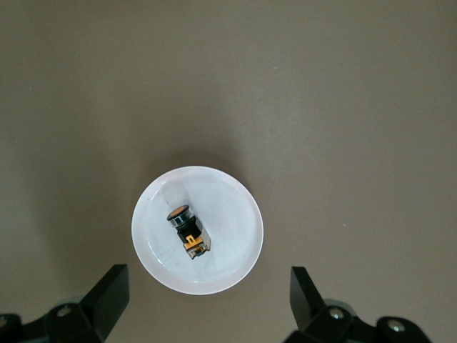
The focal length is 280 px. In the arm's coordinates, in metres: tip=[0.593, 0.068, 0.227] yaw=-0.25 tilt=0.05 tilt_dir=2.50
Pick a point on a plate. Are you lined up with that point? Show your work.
Plate: pixel (227, 211)
Spot straight below the gripper: (228, 199)
Gap right in the picture ~ -0.002 m
Gap up in the picture ~ -0.017 m
Picture right, in the arm's axes = (cos(yaw), sin(yaw)) = (cos(-0.25), sin(-0.25)) = (0.969, -0.247)
Picture up, in the arm's axes = (-sin(yaw), cos(yaw)) = (0.247, 0.969)
Move = gap right * picture right + gap up * picture up = -0.002 * (0.969, -0.247) + (-0.017) * (0.247, 0.969) = (-0.006, -0.016) m
Goal = tip + move = (0.593, 0.068) + (-0.006, -0.016) = (0.587, 0.052) m
Distance to move = sqrt((-0.006)**2 + (-0.016)**2) = 0.017 m
Lined up (within 0.02 m)? 0.017 < 0.02, so yes
